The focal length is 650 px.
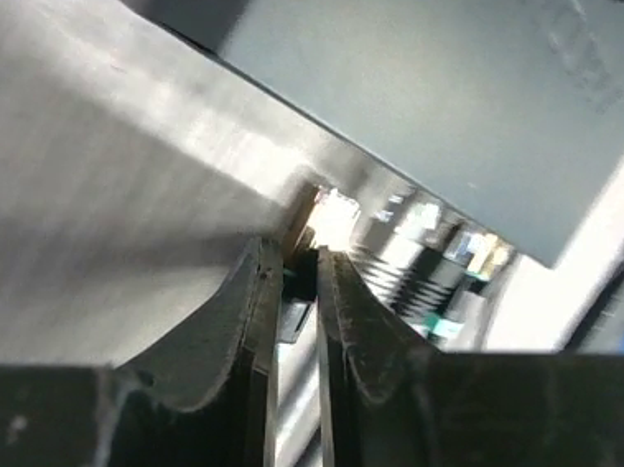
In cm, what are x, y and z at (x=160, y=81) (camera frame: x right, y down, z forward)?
(-2.8, -2.8, 11.7)

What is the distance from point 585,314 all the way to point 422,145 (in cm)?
25.2

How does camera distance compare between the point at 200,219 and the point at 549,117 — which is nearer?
the point at 200,219

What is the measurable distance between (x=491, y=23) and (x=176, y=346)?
0.300ft

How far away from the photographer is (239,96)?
131mm

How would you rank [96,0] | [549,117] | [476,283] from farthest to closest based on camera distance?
[476,283], [549,117], [96,0]

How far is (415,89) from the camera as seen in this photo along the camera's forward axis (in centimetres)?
12.5

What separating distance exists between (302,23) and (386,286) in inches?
3.50

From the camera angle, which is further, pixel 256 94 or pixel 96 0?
pixel 256 94

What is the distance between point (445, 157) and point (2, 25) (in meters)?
0.09

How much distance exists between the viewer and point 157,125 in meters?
0.12

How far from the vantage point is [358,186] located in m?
0.17

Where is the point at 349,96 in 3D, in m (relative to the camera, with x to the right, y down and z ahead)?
(0.007, -0.025, 0.114)

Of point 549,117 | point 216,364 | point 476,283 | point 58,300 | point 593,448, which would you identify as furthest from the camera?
point 476,283

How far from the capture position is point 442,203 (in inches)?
6.55

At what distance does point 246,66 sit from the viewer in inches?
3.80

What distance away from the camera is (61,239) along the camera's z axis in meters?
0.12

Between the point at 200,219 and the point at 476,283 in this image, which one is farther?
the point at 476,283

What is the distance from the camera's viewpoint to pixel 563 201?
0.638ft

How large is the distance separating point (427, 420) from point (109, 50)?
9.3cm

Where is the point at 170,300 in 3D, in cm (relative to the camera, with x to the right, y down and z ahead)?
(-3.2, 1.5, 14.7)

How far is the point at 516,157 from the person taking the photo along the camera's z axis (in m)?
0.16

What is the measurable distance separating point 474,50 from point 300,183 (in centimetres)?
5.1
